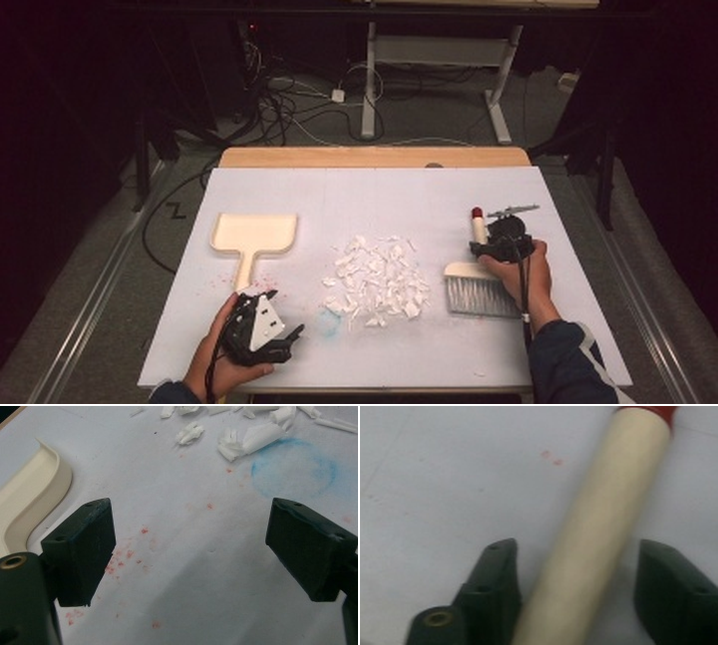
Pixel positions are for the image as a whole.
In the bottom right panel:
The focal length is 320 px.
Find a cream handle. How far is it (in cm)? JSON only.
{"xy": [586, 572], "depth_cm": 8.9}
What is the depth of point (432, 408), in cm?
13.5
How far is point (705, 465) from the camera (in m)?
0.131
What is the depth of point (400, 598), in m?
0.109
